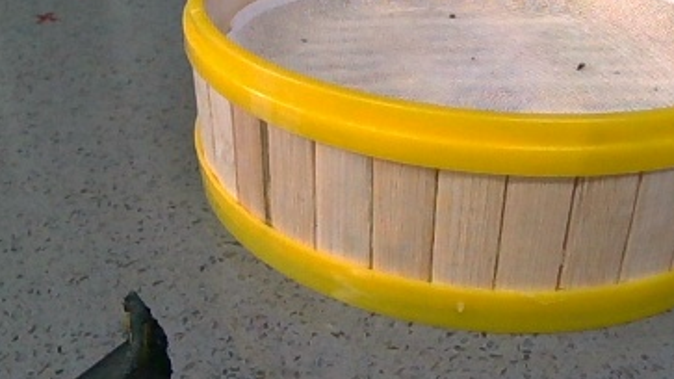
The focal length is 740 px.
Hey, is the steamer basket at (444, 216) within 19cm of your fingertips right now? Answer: Yes.
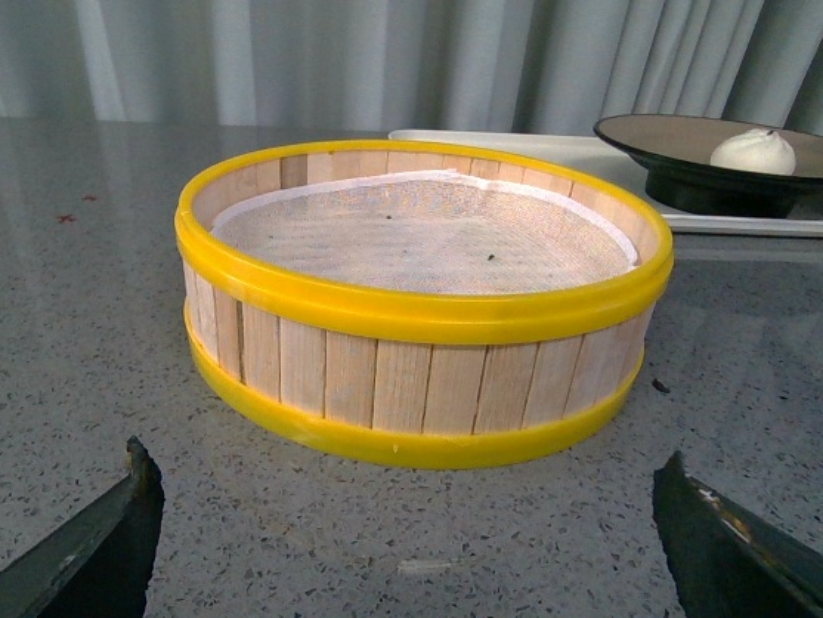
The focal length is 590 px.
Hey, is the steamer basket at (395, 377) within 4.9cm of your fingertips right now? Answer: No.
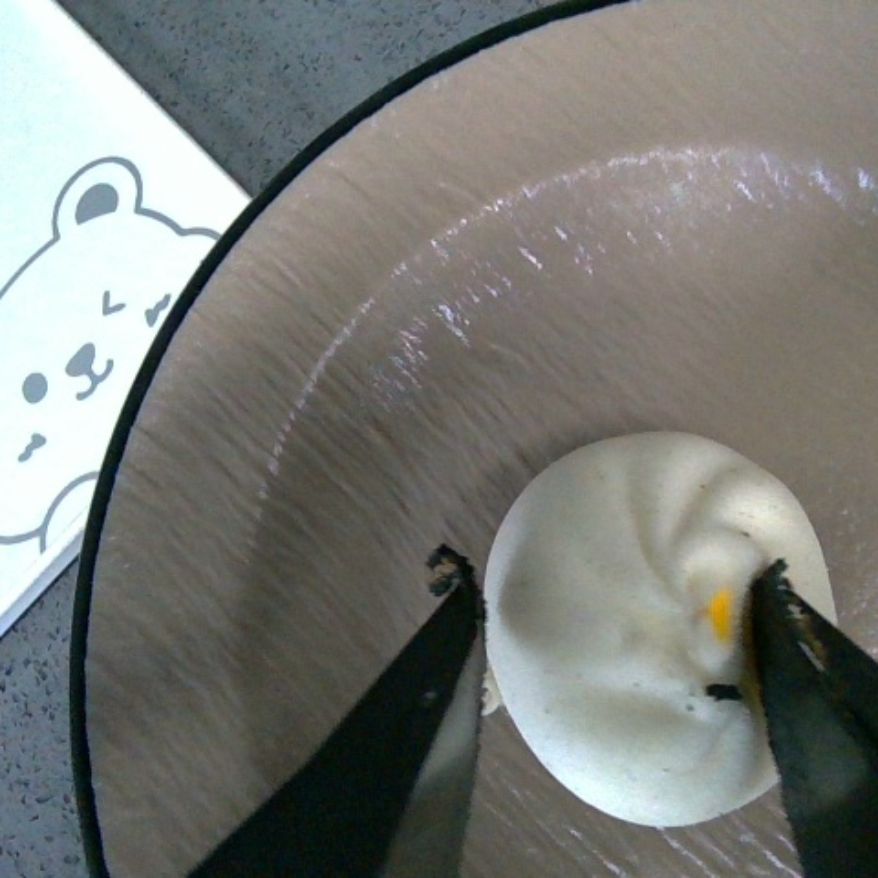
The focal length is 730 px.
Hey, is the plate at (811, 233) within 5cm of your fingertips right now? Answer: No.
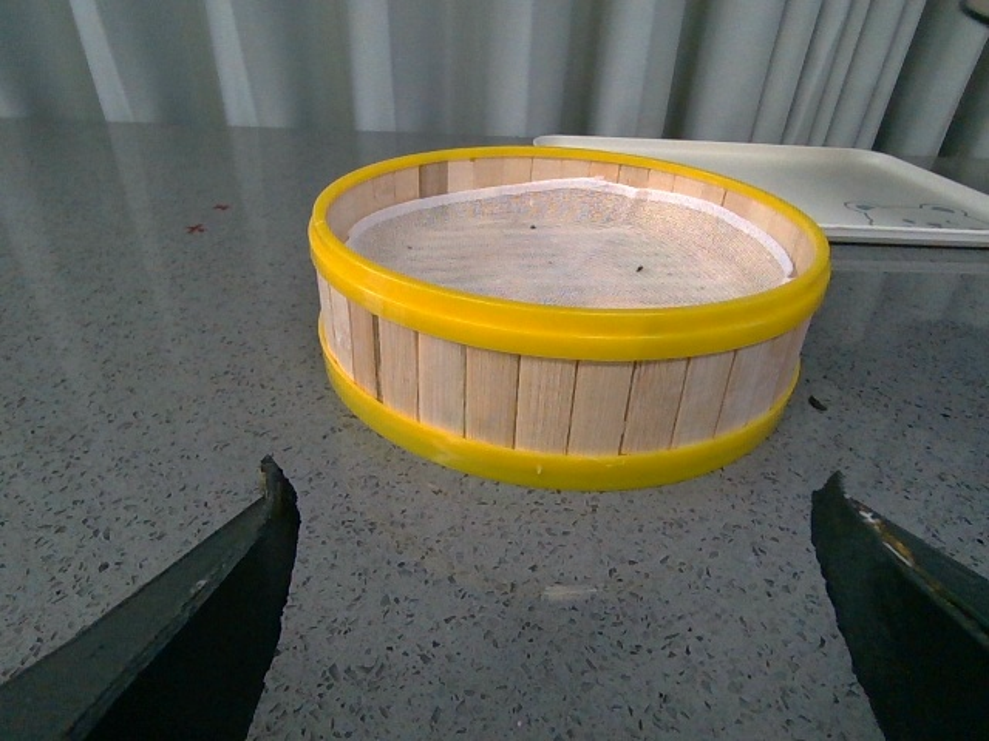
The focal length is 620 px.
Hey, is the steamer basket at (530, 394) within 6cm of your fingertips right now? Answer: No.
